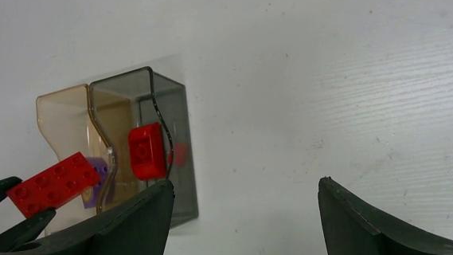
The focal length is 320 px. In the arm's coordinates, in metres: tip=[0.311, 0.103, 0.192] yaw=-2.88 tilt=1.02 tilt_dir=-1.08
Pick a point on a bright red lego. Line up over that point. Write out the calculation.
Bright red lego: at (52, 188)
Spot straight below the gripper: (313, 180)
Error right in the image ≈ -0.192 m
Error up in the image ≈ -0.003 m
Image right, in the arm's axes = (cos(yaw), sin(yaw)) = (cos(-2.88), sin(-2.88)) = (-0.966, -0.259)
Image up, in the arm's axes = (-sin(yaw), cos(yaw)) = (0.259, -0.966)
Move = error right × image right + error up × image up = -0.192 × (-0.966, -0.259) + (-0.003) × (0.259, -0.966) = (0.185, 0.053) m
Target = tip + move = (0.311, 0.103) + (0.185, 0.053) = (0.496, 0.156) m
Distance to move = √(0.185² + 0.053²) = 0.192 m
Lined up before the move (within 0.02 m)? 0.192 ≥ 0.02, so no
